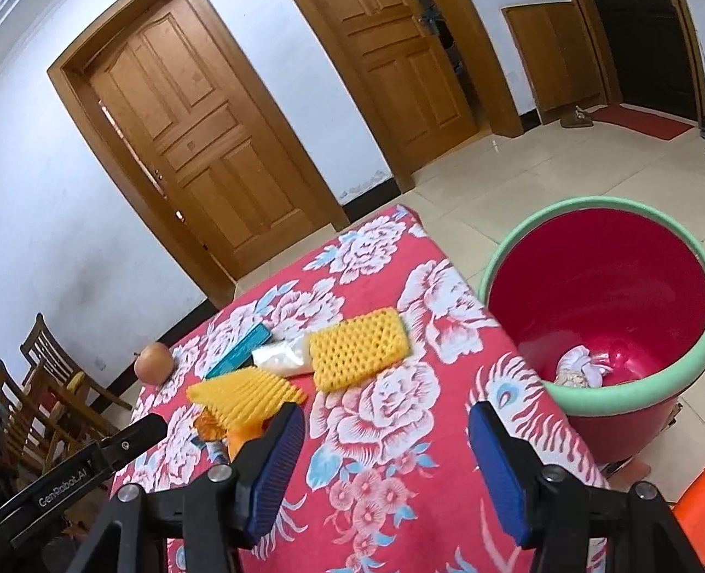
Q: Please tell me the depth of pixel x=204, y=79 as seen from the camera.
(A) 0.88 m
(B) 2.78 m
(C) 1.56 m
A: C
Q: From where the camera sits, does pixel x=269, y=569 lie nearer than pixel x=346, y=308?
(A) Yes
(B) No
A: A
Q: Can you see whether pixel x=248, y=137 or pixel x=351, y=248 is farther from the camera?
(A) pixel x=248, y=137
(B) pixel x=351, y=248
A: A
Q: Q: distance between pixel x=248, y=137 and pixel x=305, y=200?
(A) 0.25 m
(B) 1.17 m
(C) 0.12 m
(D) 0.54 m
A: D
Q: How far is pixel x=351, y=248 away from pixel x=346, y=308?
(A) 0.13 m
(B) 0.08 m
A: A
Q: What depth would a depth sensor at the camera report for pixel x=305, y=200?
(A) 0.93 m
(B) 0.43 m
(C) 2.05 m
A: C
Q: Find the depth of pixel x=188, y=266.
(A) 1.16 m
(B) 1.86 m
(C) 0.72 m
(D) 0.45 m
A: B
